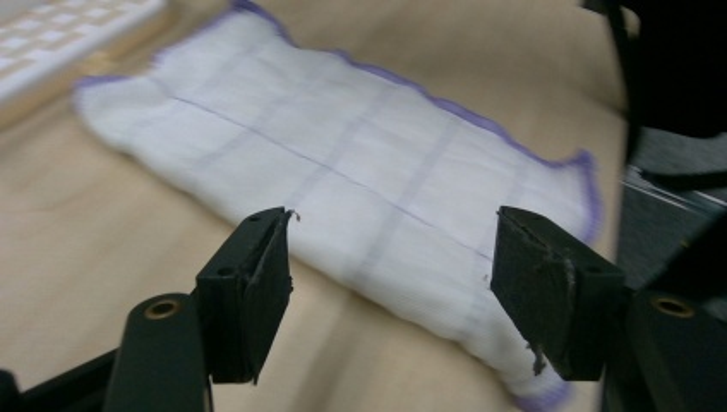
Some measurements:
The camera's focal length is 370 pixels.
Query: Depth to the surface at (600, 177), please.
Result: Around 0.222 m.
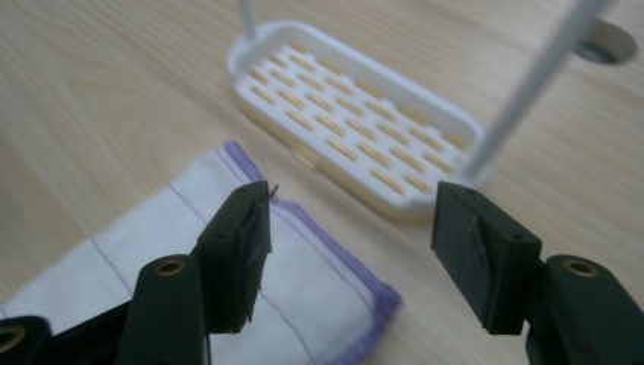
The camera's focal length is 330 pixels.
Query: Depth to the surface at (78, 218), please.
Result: Around 0.184 m.
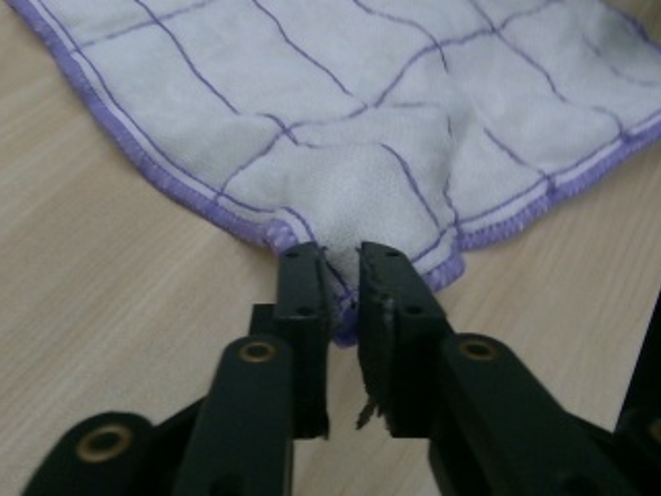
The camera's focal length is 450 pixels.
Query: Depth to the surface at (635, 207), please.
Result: Around 0.183 m.
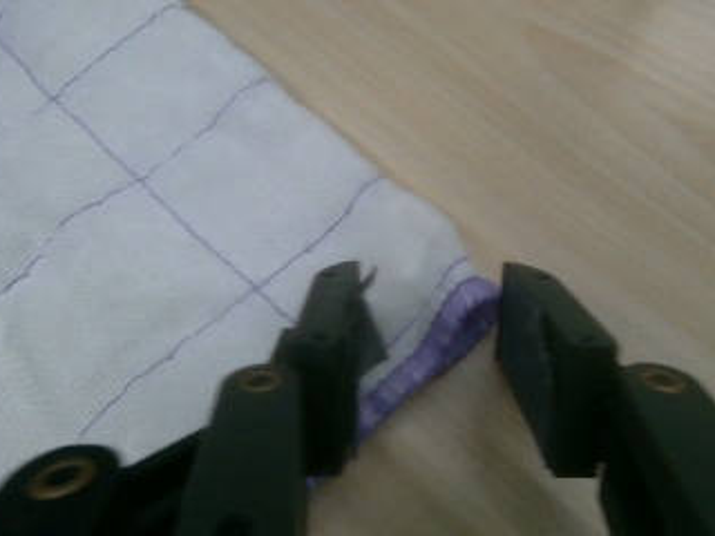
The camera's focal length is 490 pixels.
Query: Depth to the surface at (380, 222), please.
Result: Around 0.116 m.
